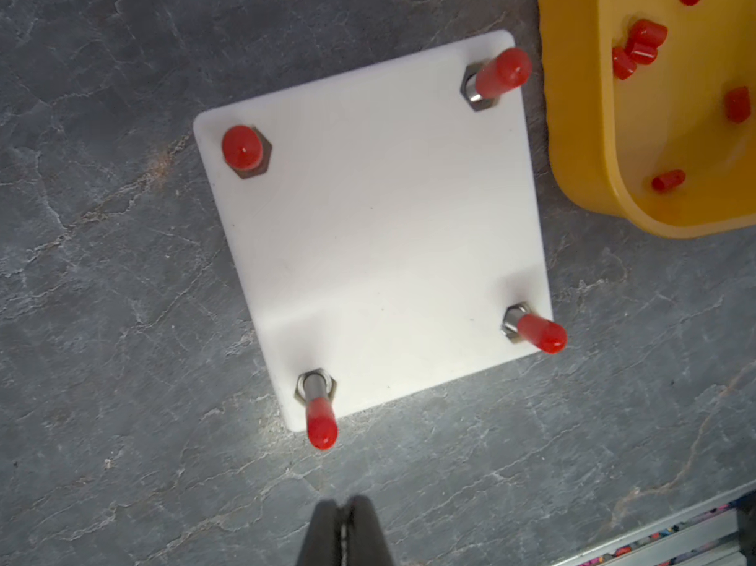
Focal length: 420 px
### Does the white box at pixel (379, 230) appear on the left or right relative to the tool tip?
right

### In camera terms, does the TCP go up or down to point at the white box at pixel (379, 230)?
up

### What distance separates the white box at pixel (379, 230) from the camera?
141mm

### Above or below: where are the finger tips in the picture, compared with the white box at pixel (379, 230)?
below

